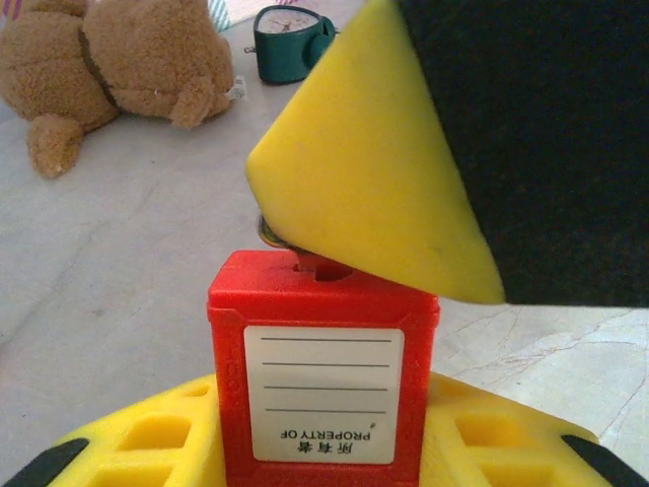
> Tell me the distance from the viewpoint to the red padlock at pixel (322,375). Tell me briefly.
6.8 centimeters, roughly.
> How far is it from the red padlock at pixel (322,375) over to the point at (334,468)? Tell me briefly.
~2.1 centimeters
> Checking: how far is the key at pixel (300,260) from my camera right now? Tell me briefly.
Close to 7.1 centimeters.
